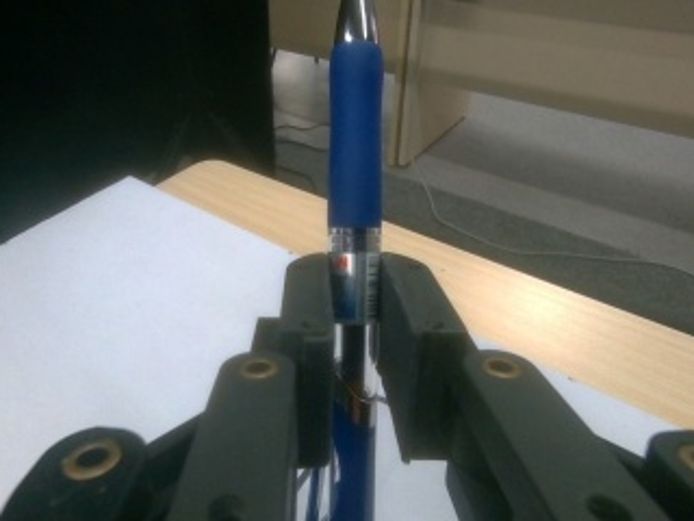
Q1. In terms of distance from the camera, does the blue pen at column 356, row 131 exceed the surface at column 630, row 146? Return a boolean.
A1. False

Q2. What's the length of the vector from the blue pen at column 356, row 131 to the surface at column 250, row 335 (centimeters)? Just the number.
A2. 22.5

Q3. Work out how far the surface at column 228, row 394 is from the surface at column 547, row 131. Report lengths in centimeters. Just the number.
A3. 227.5

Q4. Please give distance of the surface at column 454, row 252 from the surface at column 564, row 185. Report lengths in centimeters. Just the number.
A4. 155.8

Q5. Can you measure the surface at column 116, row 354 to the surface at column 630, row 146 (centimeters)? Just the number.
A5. 222.3

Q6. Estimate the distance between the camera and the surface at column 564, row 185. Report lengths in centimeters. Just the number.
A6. 176.0

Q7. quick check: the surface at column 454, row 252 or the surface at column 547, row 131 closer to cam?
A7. surface at column 454, row 252

